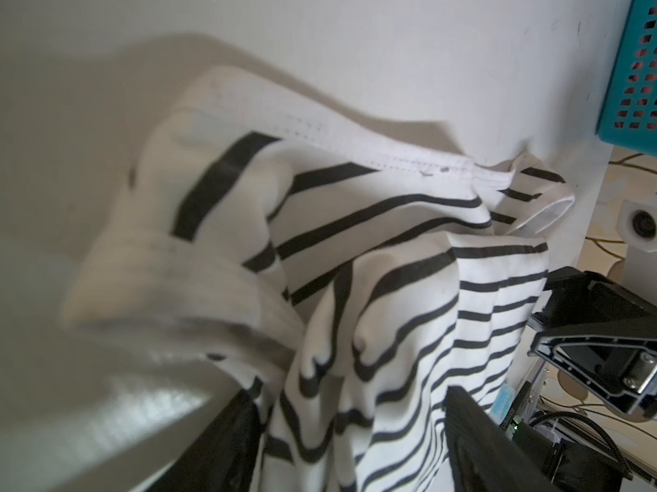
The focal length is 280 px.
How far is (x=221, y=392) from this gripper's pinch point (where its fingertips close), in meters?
0.043

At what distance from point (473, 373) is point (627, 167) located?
55.1cm

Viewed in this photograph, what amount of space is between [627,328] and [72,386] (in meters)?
0.295

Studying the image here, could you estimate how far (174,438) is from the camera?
90mm

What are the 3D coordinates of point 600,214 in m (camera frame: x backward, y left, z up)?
(-0.485, -0.528, 0.057)

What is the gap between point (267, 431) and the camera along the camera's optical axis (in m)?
0.081

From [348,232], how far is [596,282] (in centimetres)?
26.7

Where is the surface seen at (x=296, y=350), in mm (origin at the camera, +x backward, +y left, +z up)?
(-81, 9, -28)

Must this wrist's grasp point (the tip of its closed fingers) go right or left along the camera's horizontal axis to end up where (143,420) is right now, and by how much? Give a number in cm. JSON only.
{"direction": "left", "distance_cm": 6.0}

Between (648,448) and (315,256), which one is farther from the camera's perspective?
(648,448)

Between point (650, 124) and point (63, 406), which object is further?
point (650, 124)

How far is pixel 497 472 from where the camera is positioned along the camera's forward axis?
0.192 feet

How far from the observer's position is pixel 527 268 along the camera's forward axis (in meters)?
0.161

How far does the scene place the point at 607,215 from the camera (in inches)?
18.72

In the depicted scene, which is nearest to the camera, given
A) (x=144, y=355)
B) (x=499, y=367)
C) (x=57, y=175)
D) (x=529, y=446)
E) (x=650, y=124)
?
(x=57, y=175)

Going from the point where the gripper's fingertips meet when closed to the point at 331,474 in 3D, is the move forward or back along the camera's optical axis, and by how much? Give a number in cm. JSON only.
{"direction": "back", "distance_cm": 1.8}

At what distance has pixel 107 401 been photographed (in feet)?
0.250

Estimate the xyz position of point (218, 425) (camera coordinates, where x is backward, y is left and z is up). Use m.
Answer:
(-0.076, 0.029, -0.045)

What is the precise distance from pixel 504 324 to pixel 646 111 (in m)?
0.284

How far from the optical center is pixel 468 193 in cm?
11.6

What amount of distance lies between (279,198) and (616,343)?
0.257m

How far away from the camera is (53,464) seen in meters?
0.073

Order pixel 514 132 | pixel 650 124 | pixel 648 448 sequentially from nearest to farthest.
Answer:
pixel 514 132, pixel 650 124, pixel 648 448

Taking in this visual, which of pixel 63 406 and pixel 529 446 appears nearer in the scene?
pixel 63 406

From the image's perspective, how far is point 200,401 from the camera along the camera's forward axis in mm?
92

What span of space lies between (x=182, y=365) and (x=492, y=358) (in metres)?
0.186

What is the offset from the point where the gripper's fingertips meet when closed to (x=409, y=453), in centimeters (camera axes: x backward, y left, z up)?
(-0.9, -2.3, -2.4)
